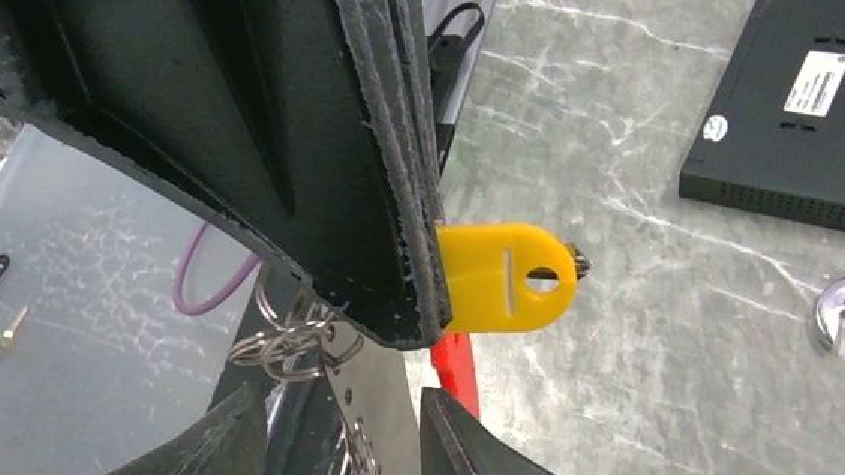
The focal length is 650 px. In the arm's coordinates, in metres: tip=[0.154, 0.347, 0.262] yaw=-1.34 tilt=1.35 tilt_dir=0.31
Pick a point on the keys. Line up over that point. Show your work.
Keys: pixel (501, 276)
Going straight down, the gripper lands at: (343, 402)
Gap right in the image ≈ 0.041 m
Gap up in the image ≈ 0.013 m
Image right, in the arm's axes = (cos(yaw), sin(yaw)) = (cos(-1.34), sin(-1.34)) = (0.229, -0.973)
Image up, in the arm's axes = (-sin(yaw), cos(yaw)) = (0.973, 0.229)
Move = gap right * image right + gap up * image up = 0.041 * (0.229, -0.973) + 0.013 * (0.973, 0.229) = (0.022, -0.037) m
Goal = tip + move = (0.154, 0.347) + (0.022, -0.037) = (0.176, 0.310) m
Length of the move = sqrt(0.022^2 + (-0.037)^2) = 0.043 m
Lined up before moving (within 0.02 m)? 0.043 >= 0.02, so no
